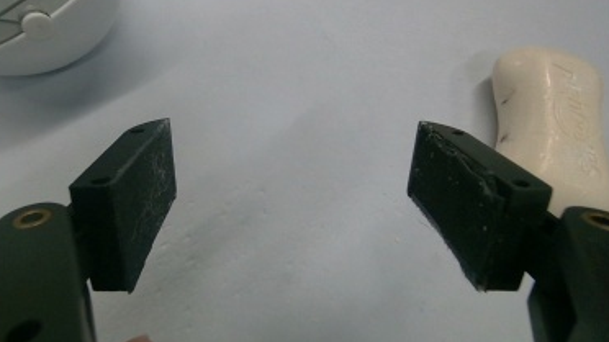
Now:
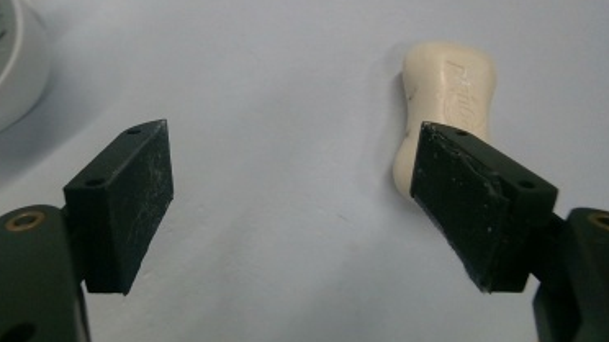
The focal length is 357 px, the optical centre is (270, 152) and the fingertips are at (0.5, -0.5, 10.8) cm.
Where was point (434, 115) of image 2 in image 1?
[540, 118]
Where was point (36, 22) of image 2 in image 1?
out of view
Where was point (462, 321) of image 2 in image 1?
out of view
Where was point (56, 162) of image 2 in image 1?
[101, 120]
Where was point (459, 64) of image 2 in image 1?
[567, 69]
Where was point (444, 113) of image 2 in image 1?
[554, 116]
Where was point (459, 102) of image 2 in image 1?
[569, 106]
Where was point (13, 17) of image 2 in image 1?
out of view
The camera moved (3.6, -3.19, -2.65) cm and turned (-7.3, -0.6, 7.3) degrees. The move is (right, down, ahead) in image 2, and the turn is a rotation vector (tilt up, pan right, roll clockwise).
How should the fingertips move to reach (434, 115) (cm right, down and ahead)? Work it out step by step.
Match in image 1: (540, 118)
Lens distortion: small
Without the rotation = (540, 118) rotated by (7.3, 0.6, -7.3) degrees = (544, 35)
Parallax in x = 544 - 434 = 110 px
Pixels from centre = 544 - 270 = 274 px
Depth = (focal length * move right - pixels from centre * move ahead) / parallax = (357 * 3.6 - 274 * (-2.65)) / 110 = (1285.2 - (-726.1)) / 110 = 2011.3 / 110 = 18.3 cm
Right of the camera = (x - centre x) * depth / focal length = (434 - 270) * 18.3 / 357 = 8.4 cm
Down from the camera = (y - centre y) * depth / focal length = (115 - 152) * 18.3 / 357 = -1.9 cm
From the fingertips = (right, down, depth) - fingertips = (8.4, -1.9, 18.3) - (0.5, -0.5, 10.8) = (7.9, -1.4, 7.5) cm
Would closing now pinch that exact spot? no
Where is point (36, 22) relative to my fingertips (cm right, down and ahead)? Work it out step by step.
Match in image 1: out of view, so can't triangulate
Depth ~ 16.9 cm
Right of the camera ~ -11.2 cm
Down from the camera ~ -6.3 cm
From the fingertips = (right, down, depth) - fingertips = (-11.2, -6.3, 16.9) - (0.5, -0.5, 10.8) = (-11.7, -5.8, 6.1) cm
Would closing now pinch that exact spot? no
